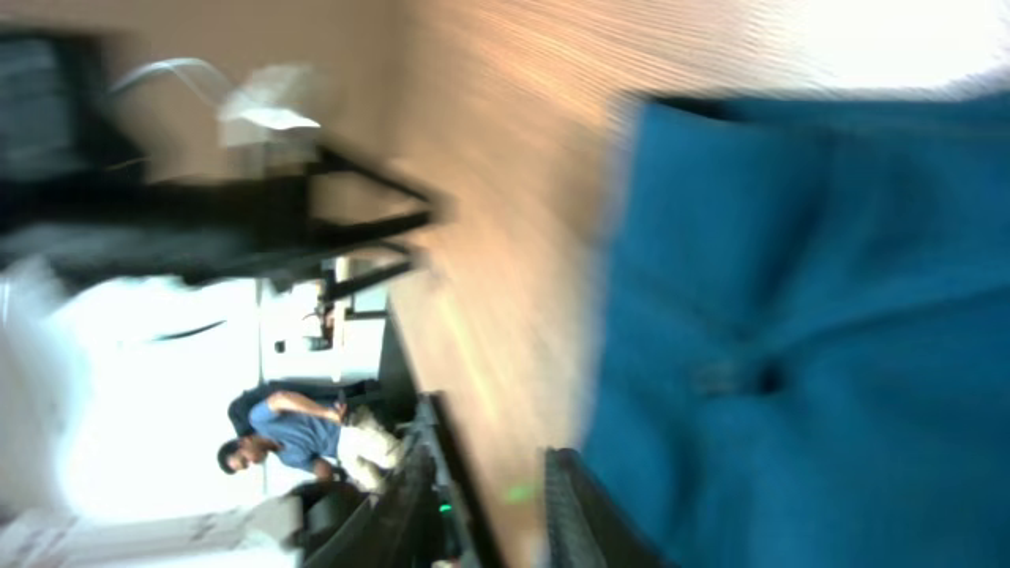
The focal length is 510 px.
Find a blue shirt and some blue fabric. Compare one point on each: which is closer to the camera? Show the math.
Blue shirt: at (306, 434), depth ≈ 268.6 cm
Blue fabric: at (794, 447), depth ≈ 19.3 cm
Compare the depths: 19.3 < 268.6
Closer: blue fabric
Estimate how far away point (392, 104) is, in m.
0.77
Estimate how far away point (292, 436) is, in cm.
266.9
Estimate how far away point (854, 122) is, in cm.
17.2
